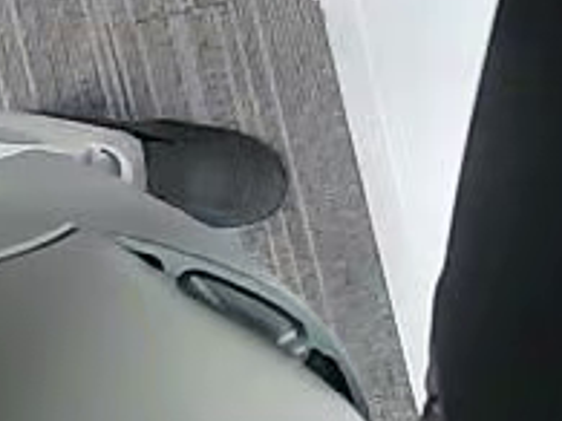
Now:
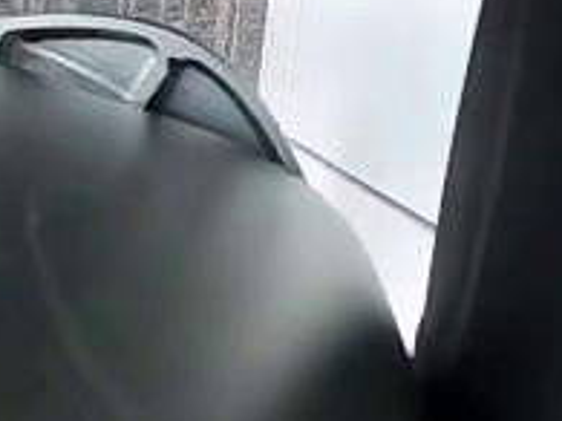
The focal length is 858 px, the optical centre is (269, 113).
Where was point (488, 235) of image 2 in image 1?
on the gripper
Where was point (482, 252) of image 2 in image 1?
on the gripper
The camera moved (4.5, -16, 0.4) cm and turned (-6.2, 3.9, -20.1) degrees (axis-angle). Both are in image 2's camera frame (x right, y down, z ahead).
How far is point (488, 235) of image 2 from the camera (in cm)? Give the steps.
Same point in image 1: it moves with the camera, so can't triangulate
Depth ≈ 6.3 cm
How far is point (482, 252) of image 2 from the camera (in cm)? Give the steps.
Same point in image 1: it moves with the camera, so can't triangulate
Depth ≈ 6.4 cm
